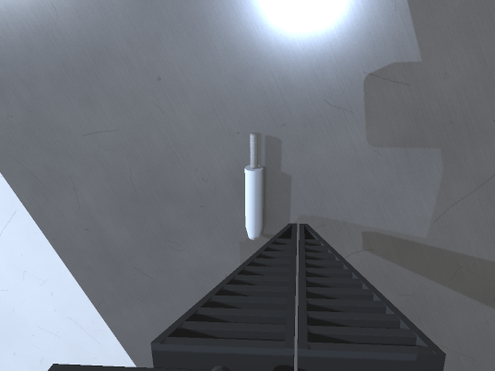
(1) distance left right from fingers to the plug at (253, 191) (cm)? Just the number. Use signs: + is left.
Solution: 2.2
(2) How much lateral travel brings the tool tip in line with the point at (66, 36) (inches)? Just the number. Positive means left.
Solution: 4.6
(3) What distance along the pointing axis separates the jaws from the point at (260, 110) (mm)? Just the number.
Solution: 18
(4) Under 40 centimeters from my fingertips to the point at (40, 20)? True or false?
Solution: true
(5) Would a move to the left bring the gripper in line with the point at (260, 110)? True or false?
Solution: true
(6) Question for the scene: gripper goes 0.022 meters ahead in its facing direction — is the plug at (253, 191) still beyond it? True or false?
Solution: false
